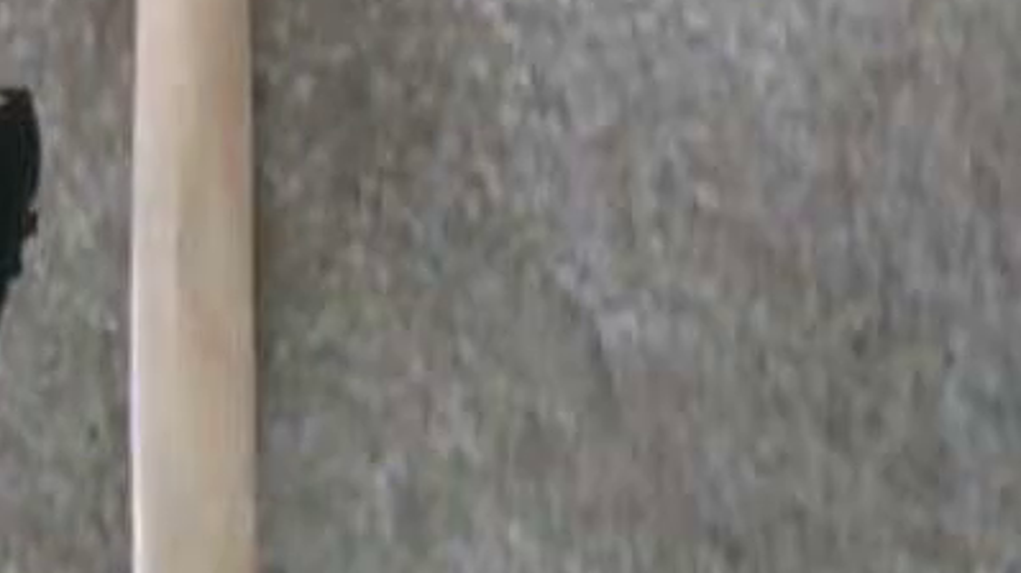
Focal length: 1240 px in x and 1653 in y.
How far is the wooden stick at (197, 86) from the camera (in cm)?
16.2
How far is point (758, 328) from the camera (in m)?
0.14
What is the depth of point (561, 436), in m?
0.15
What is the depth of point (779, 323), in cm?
14.4
